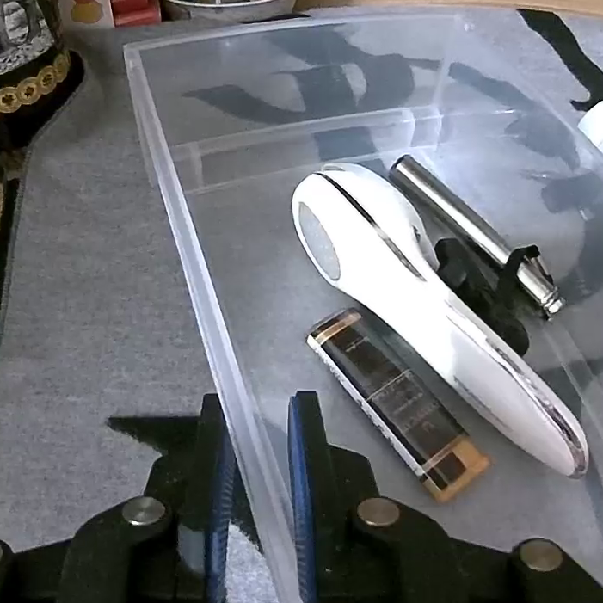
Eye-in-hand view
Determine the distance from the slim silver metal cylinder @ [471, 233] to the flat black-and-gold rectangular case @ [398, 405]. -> Roughly 3.5 in.
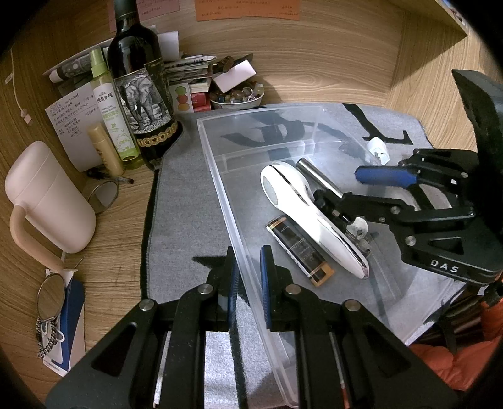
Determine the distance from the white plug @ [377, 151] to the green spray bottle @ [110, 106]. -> Roughly 15.8 in.
